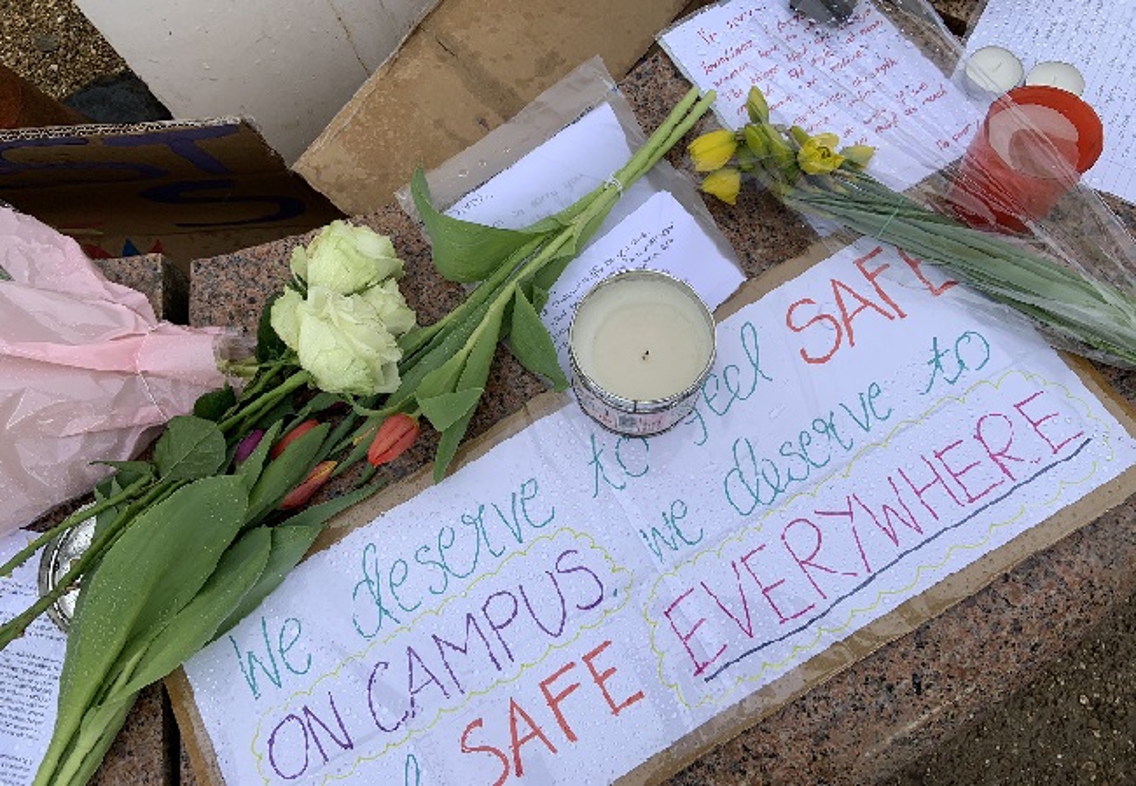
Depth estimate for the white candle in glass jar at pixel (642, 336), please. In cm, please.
74.5 cm
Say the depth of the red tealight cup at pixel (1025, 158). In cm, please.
79.5 cm
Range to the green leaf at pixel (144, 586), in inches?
28.5 in
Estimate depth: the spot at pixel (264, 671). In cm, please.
76.9 cm
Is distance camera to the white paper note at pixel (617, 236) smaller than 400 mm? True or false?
false
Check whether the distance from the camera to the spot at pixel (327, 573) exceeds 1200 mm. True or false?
false
